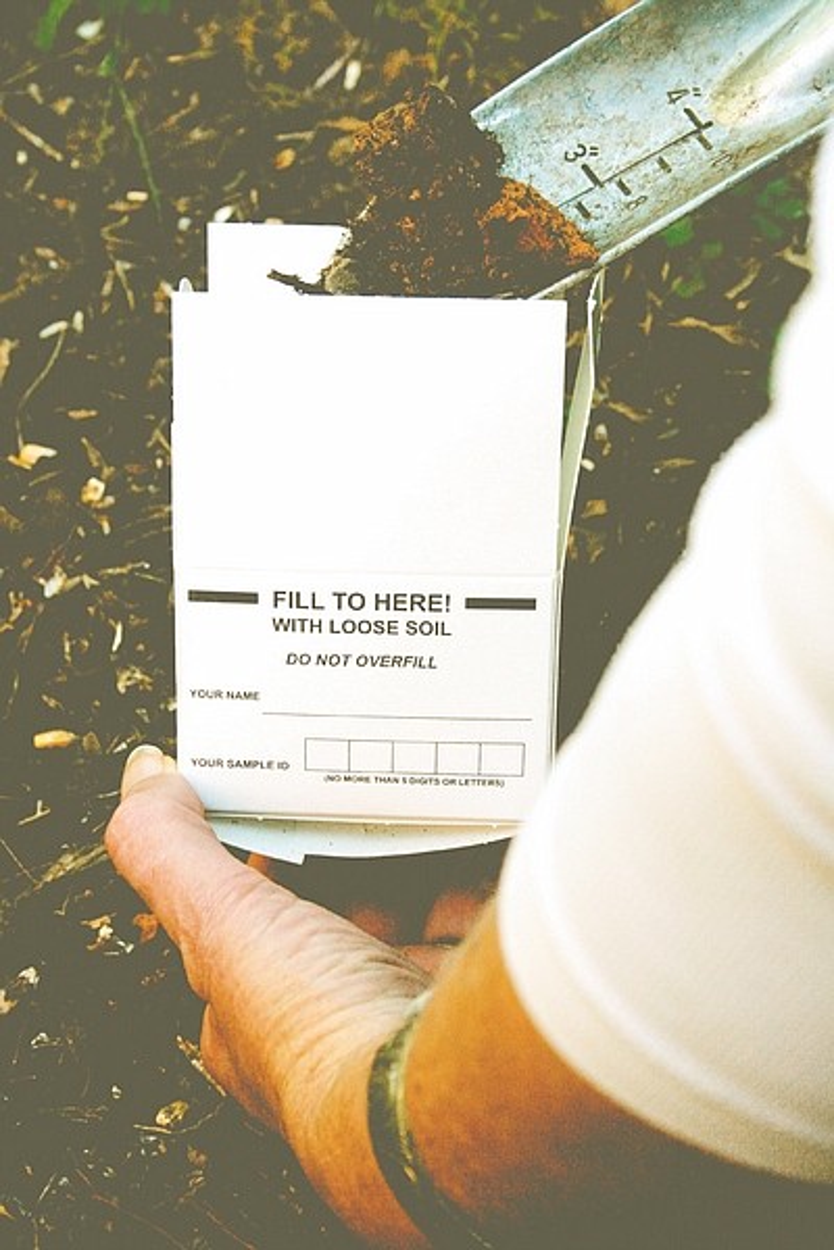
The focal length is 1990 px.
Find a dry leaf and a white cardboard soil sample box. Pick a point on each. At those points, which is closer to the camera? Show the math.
Dry leaf: pixel (716, 330), depth: about 60.7 cm
White cardboard soil sample box: pixel (361, 557), depth: about 47.5 cm
Depths: 47.5 < 60.7
Answer: white cardboard soil sample box
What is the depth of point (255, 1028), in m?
0.425
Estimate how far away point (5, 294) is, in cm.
62.6
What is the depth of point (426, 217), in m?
0.480
